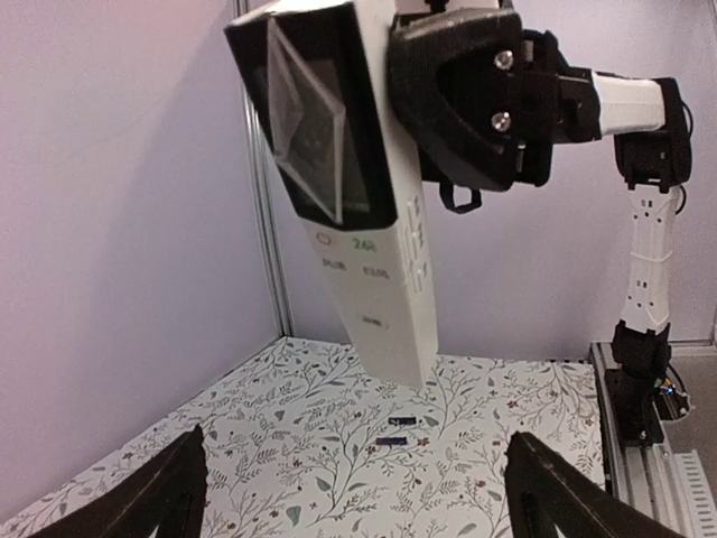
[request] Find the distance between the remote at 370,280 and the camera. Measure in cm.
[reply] The camera is 10.8 centimeters from the remote at 370,280.
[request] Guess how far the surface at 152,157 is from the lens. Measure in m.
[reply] 0.622 meters.
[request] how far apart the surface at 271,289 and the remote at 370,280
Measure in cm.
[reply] Looks like 86.2 centimeters.
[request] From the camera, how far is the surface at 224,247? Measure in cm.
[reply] 80.0 centimeters from the camera.
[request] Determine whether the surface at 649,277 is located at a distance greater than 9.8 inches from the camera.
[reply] Yes.
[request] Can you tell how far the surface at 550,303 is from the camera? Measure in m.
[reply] 0.685 meters from the camera.
